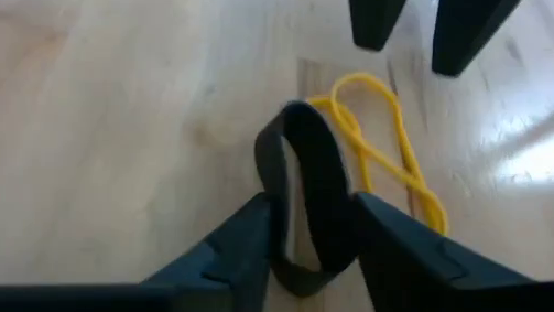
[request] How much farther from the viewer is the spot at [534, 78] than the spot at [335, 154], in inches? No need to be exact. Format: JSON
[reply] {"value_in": 3}
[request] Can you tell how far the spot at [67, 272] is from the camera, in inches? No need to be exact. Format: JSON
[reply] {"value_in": 4}
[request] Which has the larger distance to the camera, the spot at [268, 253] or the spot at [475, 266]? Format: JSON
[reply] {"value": "spot at [268, 253]"}
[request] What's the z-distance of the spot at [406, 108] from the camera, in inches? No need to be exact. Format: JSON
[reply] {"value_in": 6}
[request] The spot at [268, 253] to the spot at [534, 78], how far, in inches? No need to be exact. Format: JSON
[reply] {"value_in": 8}
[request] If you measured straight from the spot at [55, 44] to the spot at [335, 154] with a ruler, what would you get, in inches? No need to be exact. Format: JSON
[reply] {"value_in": 4}
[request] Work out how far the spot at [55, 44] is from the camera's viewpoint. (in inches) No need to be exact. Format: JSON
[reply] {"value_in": 5}
